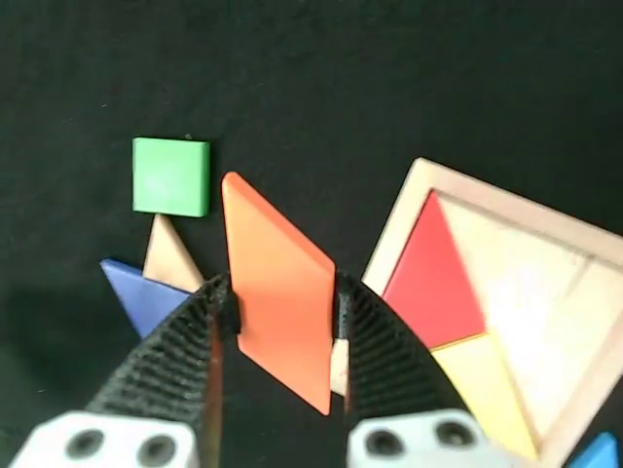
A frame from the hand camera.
Would nudging the red triangle at pixel [429, 292] leftward in the camera's view give it more room from the orange parallelogram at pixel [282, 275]?
Answer: no
Drawing a vertical divider line midway between the orange parallelogram and the tan triangle at pixel [169, 265], which side of it is the tan triangle at pixel [169, 265] on, right or left?
Answer: left
Starting from the middle of the photo, should the arm slide left or right to touch the red triangle at pixel [429, 292]?
Answer: right
Would a line sliding down from the top of the photo reach the green square before the orange parallelogram?
Answer: yes
Suppose a lens blur is added that grows stronger with distance from the camera. Which of the orange parallelogram or the blue triangle at pixel [148, 301] would be less blurred?
Answer: the orange parallelogram
